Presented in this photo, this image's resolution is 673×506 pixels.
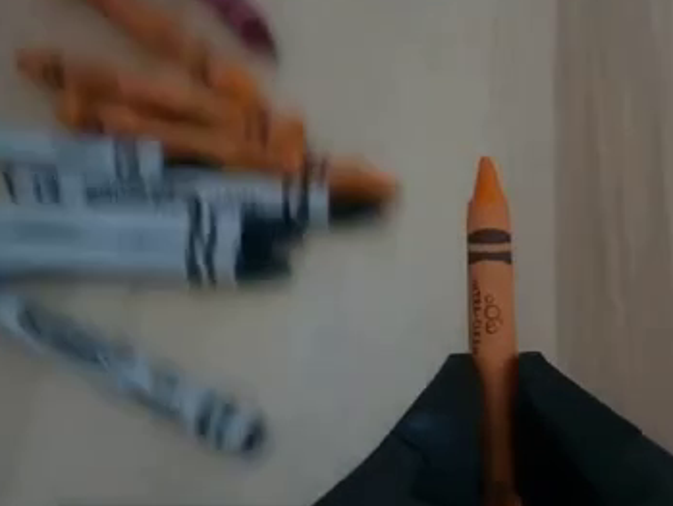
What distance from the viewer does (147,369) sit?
0.14 meters

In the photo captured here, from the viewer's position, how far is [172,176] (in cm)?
16.1

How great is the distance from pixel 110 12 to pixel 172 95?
0.136ft

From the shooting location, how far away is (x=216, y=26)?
18.9 cm

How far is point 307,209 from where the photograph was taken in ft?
0.49

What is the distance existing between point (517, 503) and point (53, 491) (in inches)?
3.71

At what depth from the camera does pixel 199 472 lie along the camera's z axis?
130mm

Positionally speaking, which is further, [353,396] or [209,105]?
[209,105]

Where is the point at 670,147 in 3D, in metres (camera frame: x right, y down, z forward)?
(0.084, -0.027, 0.149)

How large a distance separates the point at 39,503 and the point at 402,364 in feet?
0.25

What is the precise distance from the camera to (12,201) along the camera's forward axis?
162mm

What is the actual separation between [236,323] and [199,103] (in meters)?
0.06

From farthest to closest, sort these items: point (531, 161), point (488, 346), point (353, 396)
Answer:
point (531, 161) → point (353, 396) → point (488, 346)

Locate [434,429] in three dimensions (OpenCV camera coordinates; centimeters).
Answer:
(1.2, 2.1, 7.4)

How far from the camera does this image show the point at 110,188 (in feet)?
0.53

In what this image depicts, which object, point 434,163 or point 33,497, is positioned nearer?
point 33,497

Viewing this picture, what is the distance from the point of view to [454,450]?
69 mm

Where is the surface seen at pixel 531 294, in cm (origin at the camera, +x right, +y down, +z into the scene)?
(4.4, 0.9, 13.7)

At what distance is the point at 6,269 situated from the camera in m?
0.16

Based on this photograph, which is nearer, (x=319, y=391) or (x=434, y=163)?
(x=319, y=391)

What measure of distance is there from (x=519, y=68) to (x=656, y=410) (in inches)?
3.81

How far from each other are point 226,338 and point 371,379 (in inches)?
1.32

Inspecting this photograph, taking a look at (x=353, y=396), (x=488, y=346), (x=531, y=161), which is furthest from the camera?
(x=531, y=161)
